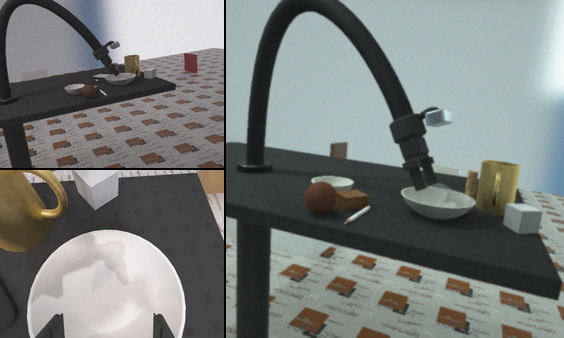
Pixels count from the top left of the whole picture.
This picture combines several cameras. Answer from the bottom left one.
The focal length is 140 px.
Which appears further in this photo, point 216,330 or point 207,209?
point 207,209

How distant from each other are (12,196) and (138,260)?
0.14m

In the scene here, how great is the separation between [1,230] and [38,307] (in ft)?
0.28

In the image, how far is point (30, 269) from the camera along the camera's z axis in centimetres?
18.1

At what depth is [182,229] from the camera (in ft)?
0.66

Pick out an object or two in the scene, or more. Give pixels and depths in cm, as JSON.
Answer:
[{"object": "mug", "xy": [13, 201], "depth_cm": 13.4}, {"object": "cube", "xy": [96, 179], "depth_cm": 17.6}, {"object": "bowl", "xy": [107, 300], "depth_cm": 16.1}]

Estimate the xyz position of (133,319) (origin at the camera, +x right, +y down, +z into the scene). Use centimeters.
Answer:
(2.5, 7.3, 15.3)

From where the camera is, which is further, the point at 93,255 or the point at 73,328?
the point at 93,255

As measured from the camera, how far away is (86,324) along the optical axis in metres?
0.15

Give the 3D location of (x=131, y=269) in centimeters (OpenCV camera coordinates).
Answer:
(2.4, 1.9, 17.1)

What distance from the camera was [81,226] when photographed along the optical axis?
0.666ft

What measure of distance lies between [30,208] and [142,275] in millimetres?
143

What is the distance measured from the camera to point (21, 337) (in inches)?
6.01

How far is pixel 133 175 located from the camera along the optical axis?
1.29m

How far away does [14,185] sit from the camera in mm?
131

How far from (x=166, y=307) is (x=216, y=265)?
9.8 cm

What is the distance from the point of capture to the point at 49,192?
0.23 m

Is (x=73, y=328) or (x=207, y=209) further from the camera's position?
(x=207, y=209)
